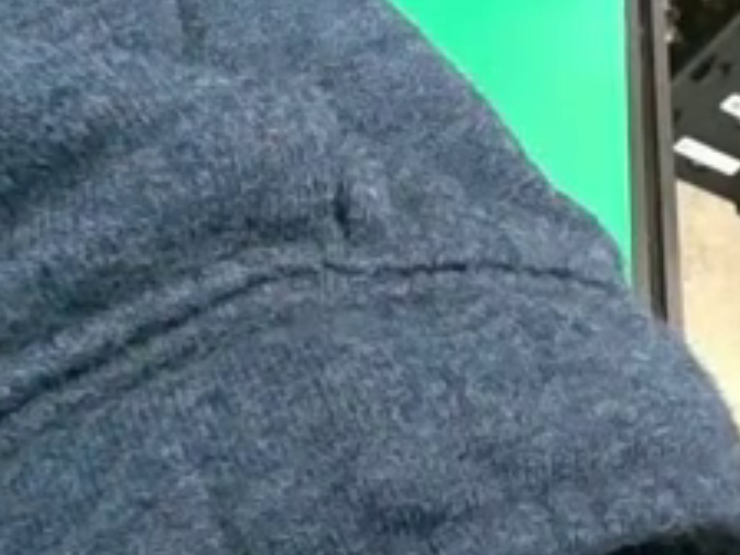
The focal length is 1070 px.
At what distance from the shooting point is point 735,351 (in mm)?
1537

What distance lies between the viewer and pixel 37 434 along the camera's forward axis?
0.318 feet

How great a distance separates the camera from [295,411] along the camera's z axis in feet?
0.314

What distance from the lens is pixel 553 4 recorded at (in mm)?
367

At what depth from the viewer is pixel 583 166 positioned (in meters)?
0.337

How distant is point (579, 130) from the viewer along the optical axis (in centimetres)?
34.5
